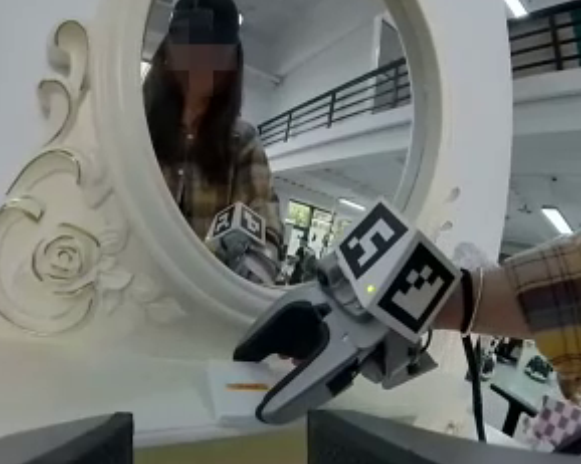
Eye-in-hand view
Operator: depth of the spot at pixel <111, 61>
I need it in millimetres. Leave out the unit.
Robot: 237
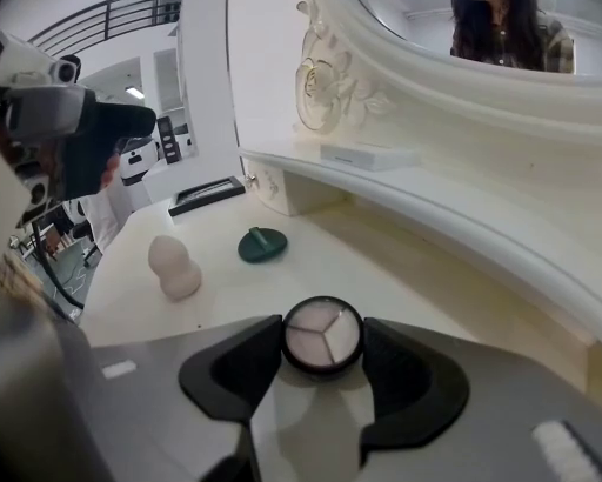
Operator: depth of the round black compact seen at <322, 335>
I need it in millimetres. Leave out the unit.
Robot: 99
